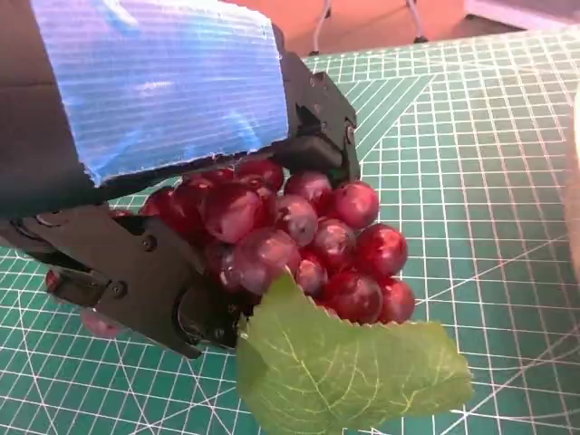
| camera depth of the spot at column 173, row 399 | 13.2 centimetres. |
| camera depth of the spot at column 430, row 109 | 21.2 centimetres. |
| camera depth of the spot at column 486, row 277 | 13.7 centimetres. |
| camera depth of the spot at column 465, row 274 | 14.0 centimetres. |
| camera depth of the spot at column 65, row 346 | 15.8 centimetres. |
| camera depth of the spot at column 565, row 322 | 12.1 centimetres. |
